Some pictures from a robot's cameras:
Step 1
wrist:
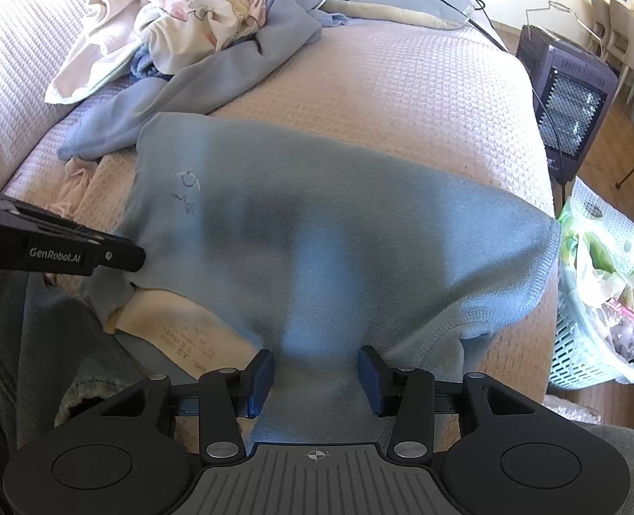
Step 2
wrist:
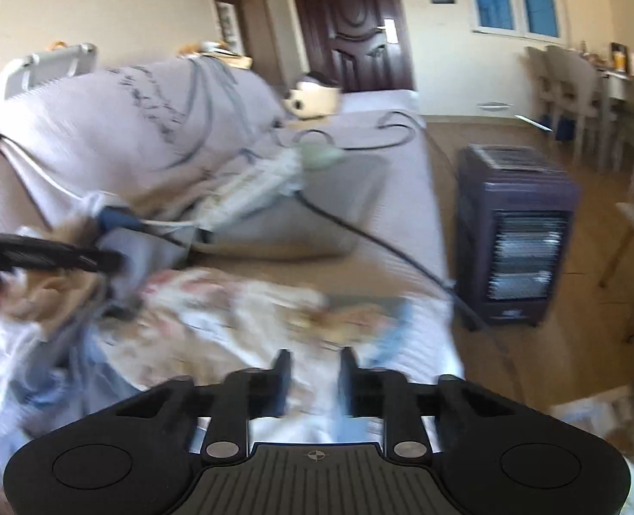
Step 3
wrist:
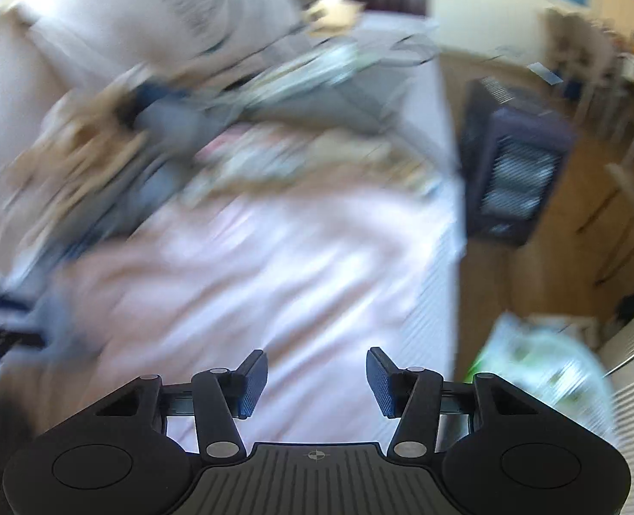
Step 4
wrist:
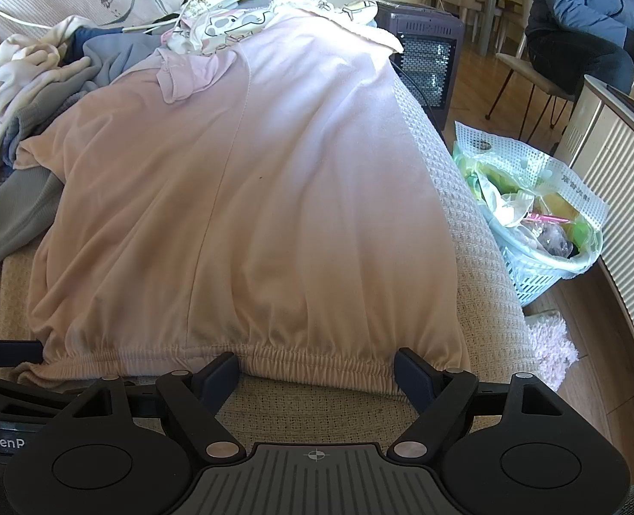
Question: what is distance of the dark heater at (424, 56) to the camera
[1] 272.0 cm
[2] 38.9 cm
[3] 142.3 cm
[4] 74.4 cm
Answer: 4

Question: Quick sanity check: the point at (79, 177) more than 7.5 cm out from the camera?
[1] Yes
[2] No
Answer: 1

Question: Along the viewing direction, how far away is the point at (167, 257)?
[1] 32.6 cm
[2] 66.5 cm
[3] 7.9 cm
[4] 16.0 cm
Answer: 4

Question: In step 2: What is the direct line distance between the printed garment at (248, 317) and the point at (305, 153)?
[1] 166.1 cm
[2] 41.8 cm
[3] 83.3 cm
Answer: 2

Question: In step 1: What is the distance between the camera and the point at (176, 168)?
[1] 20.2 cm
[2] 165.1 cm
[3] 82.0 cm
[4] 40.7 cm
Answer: 1

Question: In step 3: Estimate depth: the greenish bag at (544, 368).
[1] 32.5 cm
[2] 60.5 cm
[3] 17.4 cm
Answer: 1

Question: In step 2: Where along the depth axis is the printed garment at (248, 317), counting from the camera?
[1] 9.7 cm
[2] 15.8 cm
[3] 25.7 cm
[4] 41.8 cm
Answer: 3

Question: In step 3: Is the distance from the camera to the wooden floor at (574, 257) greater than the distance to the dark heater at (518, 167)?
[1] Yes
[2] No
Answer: 1

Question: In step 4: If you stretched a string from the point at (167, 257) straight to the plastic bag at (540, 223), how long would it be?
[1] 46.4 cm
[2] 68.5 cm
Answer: 1

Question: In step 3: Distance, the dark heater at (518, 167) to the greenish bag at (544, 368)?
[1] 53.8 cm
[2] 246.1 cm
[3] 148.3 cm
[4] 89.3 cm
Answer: 1

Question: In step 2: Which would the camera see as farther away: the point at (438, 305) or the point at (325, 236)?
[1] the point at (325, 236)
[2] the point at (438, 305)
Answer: 1

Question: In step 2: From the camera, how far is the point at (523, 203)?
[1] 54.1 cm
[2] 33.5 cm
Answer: 1

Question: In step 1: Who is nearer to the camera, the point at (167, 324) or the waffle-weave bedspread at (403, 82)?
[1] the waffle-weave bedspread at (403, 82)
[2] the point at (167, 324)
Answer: 2

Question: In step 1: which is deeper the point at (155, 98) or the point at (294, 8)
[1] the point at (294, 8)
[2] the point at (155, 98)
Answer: 1

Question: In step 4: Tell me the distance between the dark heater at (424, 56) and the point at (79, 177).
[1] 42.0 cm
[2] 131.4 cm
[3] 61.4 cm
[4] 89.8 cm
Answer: 4

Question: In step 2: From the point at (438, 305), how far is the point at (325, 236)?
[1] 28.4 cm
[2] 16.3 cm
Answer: 2

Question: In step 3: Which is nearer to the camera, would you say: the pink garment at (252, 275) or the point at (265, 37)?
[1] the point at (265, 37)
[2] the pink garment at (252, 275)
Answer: 2

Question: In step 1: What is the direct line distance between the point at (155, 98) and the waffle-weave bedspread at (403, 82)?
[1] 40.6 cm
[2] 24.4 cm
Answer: 2

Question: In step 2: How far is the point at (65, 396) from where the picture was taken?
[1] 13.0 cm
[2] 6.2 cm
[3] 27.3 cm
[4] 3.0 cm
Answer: 3

